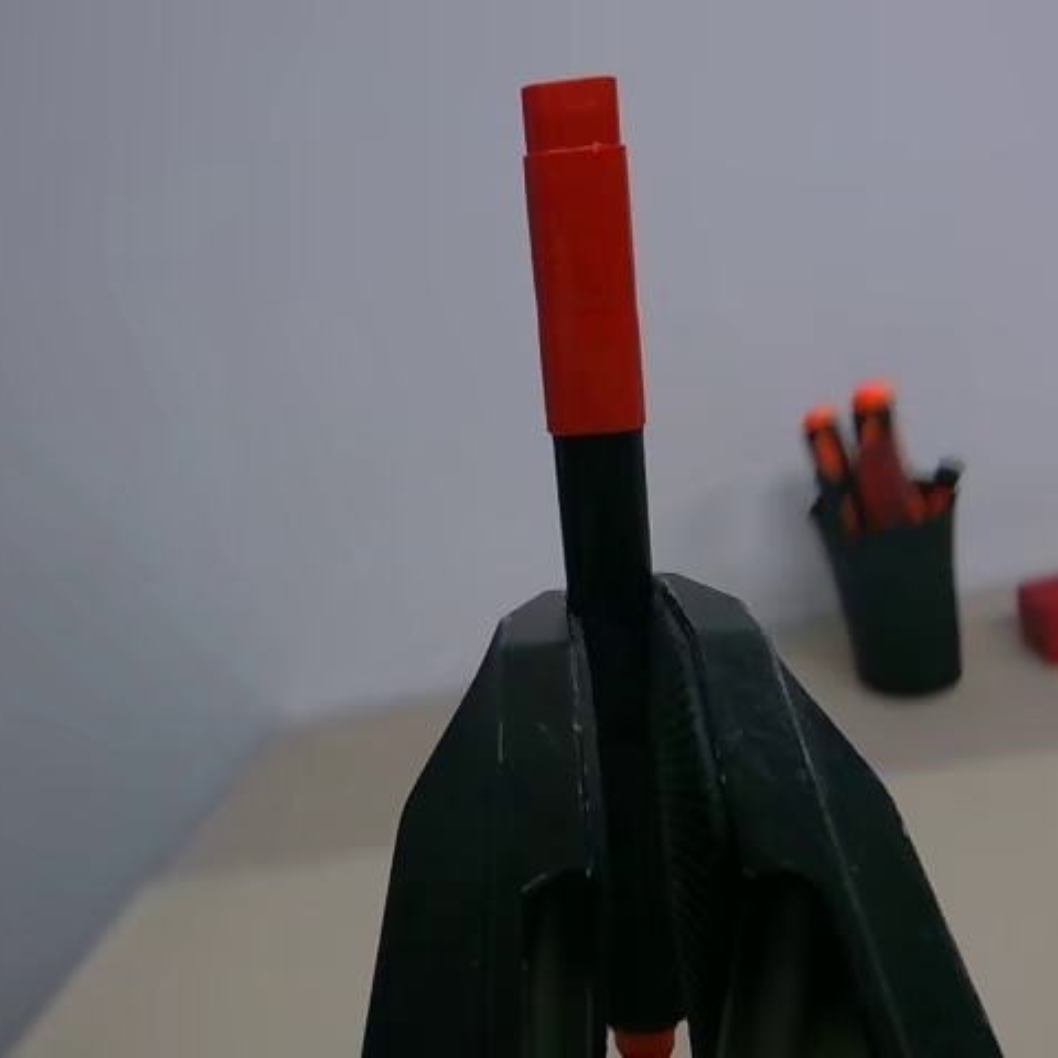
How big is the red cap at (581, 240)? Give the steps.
Real size ≈ 3.4 cm
Edges: (570, 80), (595, 434)
Size in pixels = sqrt((595 - 570)^2 + (434 - 80)^2) = 355 px
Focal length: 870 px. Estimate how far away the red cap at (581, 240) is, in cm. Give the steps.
Distance from the camera = focal length * real size / size in pixels = 870 * 3.4 / 355 = 8.3 cm
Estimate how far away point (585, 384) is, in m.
0.089
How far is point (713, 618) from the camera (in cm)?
8.3
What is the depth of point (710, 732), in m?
0.068
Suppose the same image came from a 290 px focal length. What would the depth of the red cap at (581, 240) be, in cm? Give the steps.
Distance from the camera = focal length * real size / size in pixels = 290 * 3.4 / 355 = 2.8 cm
